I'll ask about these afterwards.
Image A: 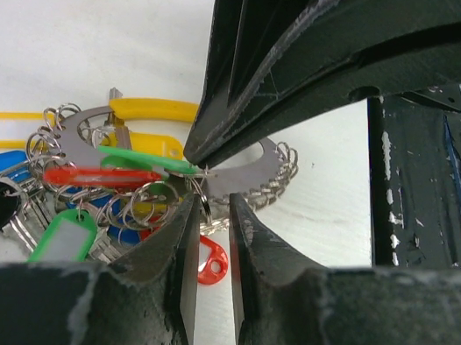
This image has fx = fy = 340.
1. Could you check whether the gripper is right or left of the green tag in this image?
Right
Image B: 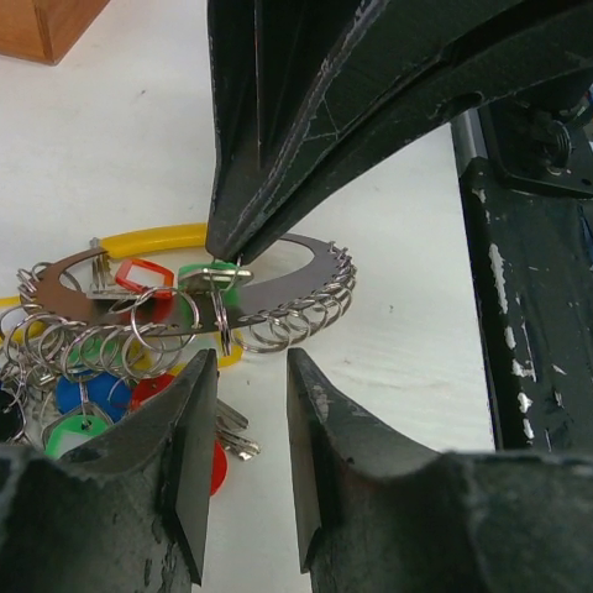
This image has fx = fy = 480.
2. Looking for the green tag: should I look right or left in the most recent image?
Left
